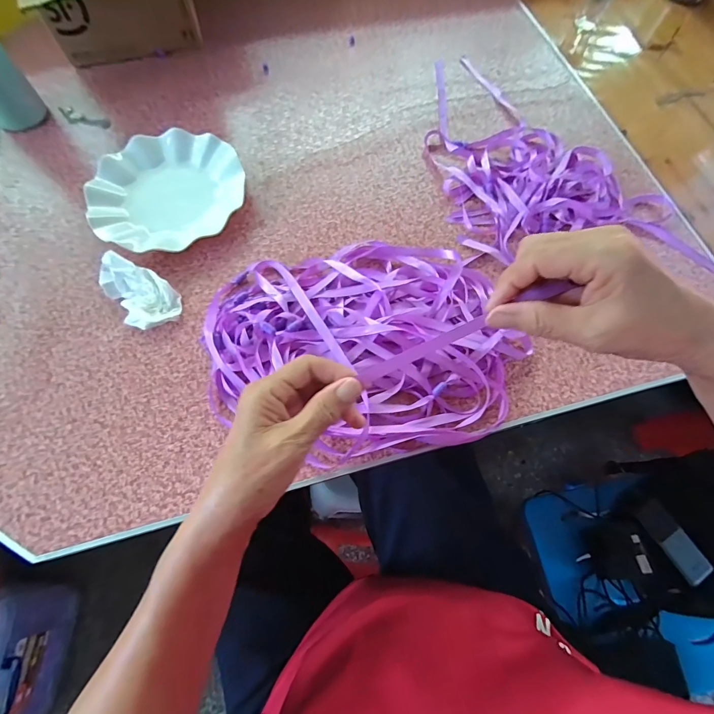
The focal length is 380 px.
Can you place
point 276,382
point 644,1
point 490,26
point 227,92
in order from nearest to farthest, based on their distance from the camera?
point 276,382 → point 227,92 → point 490,26 → point 644,1

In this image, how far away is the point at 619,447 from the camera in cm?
112.5

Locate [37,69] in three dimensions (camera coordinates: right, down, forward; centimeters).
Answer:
(-47.1, -42.4, 56.2)

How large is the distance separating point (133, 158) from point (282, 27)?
350mm

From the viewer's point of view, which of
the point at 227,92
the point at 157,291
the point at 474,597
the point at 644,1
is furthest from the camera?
the point at 644,1

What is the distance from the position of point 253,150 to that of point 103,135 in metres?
0.203

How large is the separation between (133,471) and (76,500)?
0.052 meters

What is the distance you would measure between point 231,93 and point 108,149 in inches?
7.44

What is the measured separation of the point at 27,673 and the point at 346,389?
103.7 cm

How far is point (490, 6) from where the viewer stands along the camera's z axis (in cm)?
64.3

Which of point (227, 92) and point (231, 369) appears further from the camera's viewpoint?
point (227, 92)

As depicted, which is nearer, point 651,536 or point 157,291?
point 157,291

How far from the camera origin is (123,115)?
20.86 inches

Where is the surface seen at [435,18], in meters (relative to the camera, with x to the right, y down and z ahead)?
(0.131, -0.560, 0.631)

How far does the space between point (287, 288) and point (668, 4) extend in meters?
0.878

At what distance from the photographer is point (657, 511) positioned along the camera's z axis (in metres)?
0.613

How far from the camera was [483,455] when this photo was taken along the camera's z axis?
106.4 centimetres

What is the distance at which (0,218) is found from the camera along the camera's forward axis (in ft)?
1.503

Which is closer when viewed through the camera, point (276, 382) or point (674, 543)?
point (276, 382)

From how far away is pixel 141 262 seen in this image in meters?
0.443

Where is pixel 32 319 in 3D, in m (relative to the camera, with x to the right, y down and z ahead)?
(-0.351, -0.041, 0.413)

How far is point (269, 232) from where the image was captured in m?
0.466

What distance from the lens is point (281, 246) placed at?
0.460 metres
